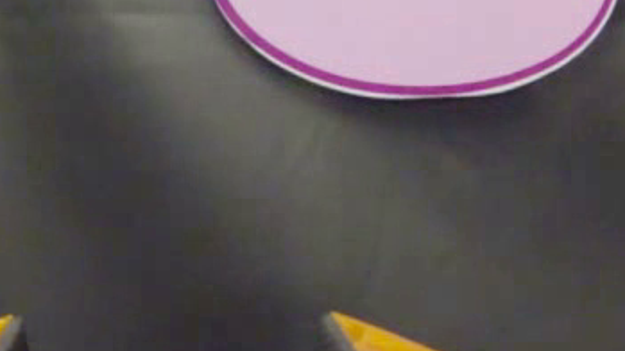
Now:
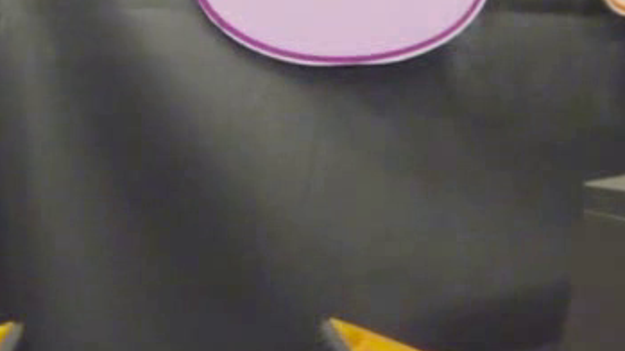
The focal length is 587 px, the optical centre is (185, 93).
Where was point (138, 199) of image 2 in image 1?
[156, 199]
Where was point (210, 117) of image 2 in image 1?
[238, 107]
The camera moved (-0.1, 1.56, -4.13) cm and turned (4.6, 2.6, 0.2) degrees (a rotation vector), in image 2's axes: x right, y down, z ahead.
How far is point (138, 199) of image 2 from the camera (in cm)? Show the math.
In image 1: (156, 199)
Lens distortion: too large to triangulate
Depth ~ 32.6 cm
